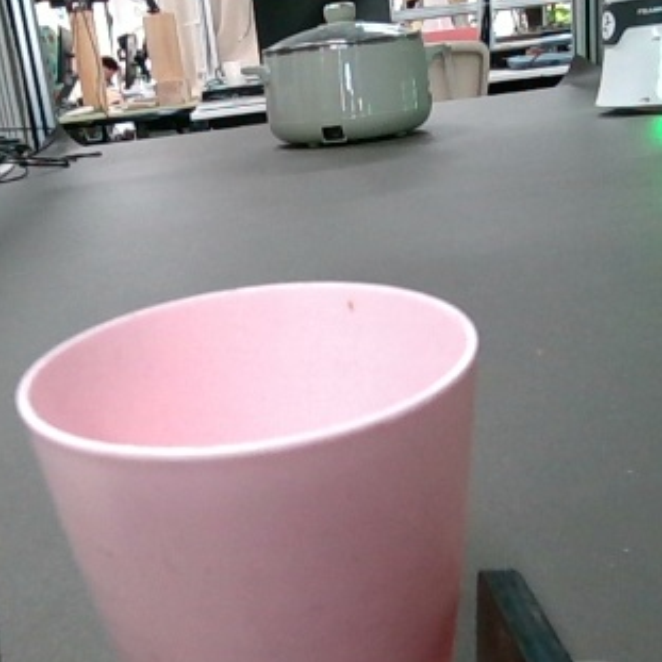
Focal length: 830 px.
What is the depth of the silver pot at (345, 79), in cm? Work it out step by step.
True size ≈ 23.5 cm
Edges: (264, 82), (427, 62)
Size in the image = √((427 − 264)² + (82 − 62)²) = 164 px
Depth = focal length × true size / size in the image = 830 × 23.5 / 164 = 118.9 cm
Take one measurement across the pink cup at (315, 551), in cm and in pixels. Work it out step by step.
True size ≈ 6.0 cm
Edges: (73, 551), (462, 551)
Size in the image = 462 − 73 = 389 px
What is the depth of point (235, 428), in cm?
17.3
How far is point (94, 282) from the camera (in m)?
0.55
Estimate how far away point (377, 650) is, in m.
0.12
